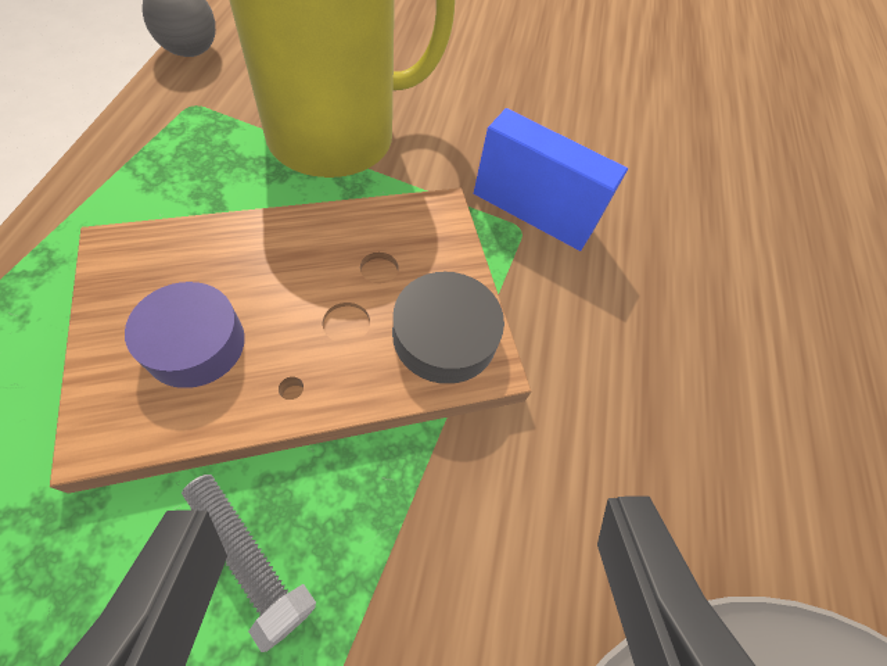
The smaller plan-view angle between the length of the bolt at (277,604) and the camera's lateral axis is 49 degrees.
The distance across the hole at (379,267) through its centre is 2 centimetres.
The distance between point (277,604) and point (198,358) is 9 centimetres.
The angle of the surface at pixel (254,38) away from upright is 1 degree.
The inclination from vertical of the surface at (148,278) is 90 degrees.
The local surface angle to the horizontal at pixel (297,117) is 90 degrees.
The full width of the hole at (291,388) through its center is 1 centimetre.
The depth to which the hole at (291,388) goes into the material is 1 centimetre.
